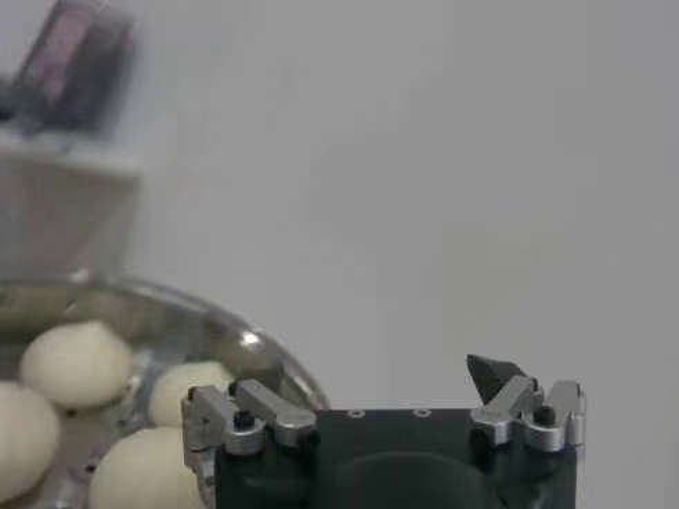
Distance, the point at (596, 375) to the point at (643, 298)? [centimeters] Format: JSON
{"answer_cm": 8.9}

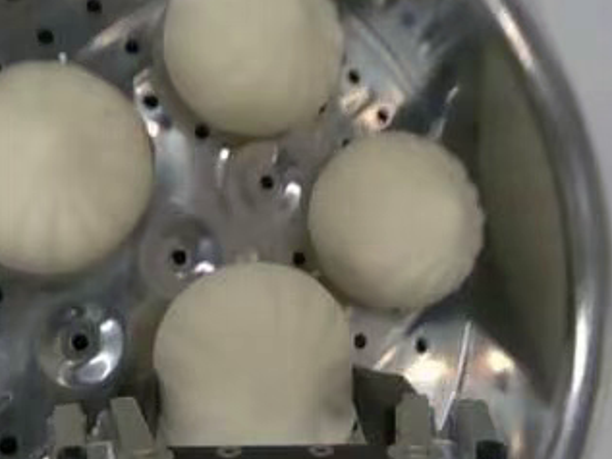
Distance, the point at (495, 255) to the point at (76, 58)? [centimeters] Format: JSON
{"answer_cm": 19.4}

